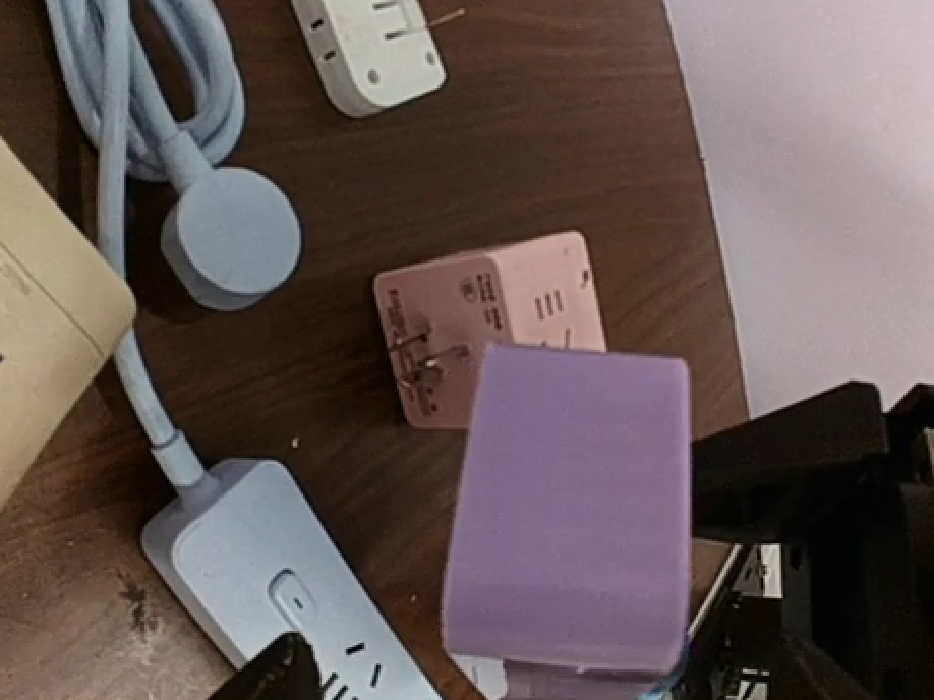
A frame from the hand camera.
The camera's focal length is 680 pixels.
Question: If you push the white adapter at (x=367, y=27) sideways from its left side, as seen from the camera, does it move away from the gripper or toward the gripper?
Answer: toward the gripper

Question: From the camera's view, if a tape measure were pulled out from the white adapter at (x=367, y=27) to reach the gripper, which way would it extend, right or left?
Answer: right

